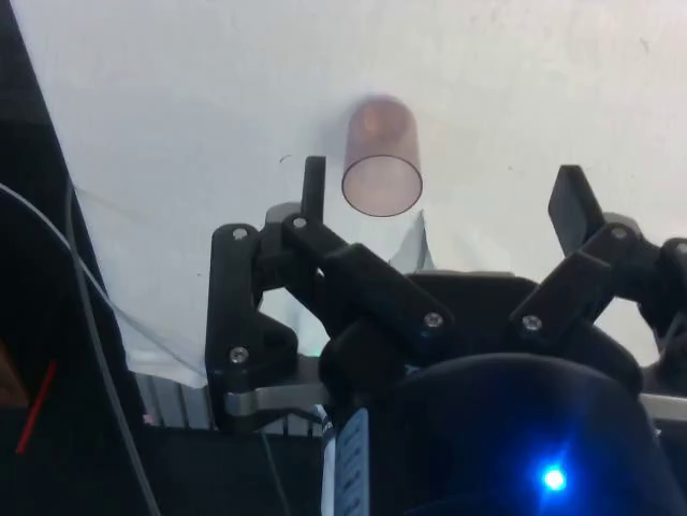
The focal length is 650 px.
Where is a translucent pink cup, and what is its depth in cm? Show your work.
Location: (381, 160)
Endpoints: (345, 156), (419, 156)
Apparent size = 419 − 345 = 74 px
Physical size ≈ 6.2 cm
Depth = focal length × physical size / apparent size = 650 × 6.2 / 74 = 54.5 cm
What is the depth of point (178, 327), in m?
0.86
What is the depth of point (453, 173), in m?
0.65
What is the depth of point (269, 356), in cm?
14.3
